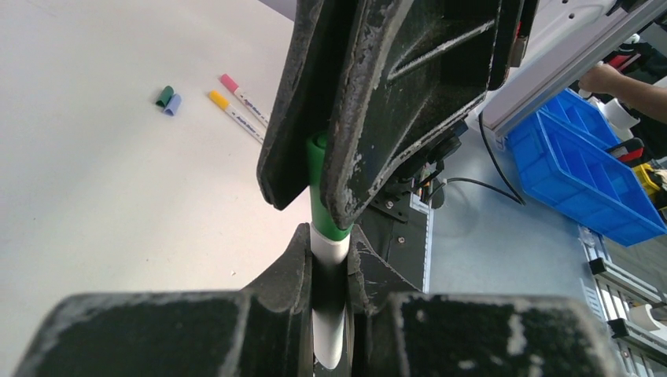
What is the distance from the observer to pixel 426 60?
10.9cm

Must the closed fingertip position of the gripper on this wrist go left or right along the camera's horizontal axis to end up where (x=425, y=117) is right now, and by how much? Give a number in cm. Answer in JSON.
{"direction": "right", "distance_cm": 3.5}

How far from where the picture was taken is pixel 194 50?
0.496 metres

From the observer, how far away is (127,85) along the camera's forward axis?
1.353ft

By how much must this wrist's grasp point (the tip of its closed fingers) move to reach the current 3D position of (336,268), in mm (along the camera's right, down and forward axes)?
(2, 7, -42)

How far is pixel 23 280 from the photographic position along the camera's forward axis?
10.62 inches

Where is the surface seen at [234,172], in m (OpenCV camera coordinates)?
(-0.124, -0.022, 0.414)

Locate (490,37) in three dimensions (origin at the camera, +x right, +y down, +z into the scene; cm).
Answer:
(5.5, -5.5, 12.0)

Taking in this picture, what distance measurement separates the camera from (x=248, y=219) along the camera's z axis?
0.389m

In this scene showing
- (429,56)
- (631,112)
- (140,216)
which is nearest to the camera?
(429,56)

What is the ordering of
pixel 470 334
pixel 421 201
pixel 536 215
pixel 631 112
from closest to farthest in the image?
pixel 470 334 < pixel 421 201 < pixel 536 215 < pixel 631 112

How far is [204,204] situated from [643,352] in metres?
0.764

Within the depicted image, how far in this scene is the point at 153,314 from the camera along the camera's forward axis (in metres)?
0.034

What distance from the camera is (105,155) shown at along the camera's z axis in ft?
1.157

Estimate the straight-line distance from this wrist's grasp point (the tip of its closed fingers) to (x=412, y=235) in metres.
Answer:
0.359

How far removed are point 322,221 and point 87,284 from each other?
287 mm

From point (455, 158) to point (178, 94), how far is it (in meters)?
0.493

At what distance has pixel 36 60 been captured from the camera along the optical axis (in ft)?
1.236

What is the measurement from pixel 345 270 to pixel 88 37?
0.498 meters

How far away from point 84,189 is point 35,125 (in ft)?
0.290

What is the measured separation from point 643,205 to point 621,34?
1.391 feet

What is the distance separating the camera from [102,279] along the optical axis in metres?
0.294

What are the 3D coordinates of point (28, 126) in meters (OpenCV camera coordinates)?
(-0.307, -0.063, 0.334)

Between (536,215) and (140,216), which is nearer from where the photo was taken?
(140,216)

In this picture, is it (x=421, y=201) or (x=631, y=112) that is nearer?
(x=421, y=201)

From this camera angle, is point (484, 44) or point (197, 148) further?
point (197, 148)

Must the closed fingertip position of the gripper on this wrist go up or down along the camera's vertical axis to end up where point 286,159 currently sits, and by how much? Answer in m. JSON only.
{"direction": "up", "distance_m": 0.026}
